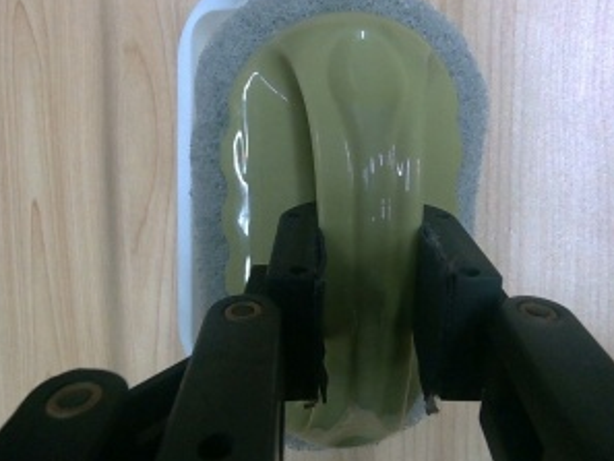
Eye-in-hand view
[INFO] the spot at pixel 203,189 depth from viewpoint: 5 inches.
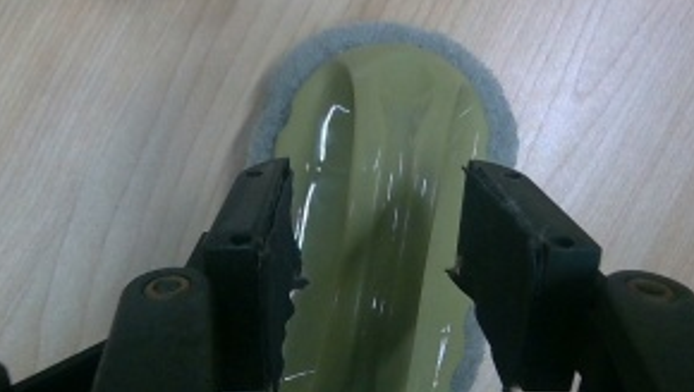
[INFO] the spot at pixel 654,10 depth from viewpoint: 7 inches.
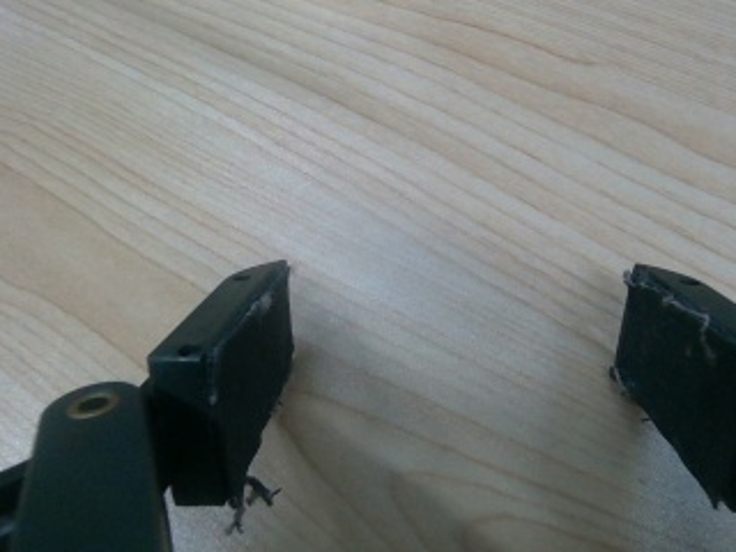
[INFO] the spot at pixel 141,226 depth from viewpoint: 5 inches.
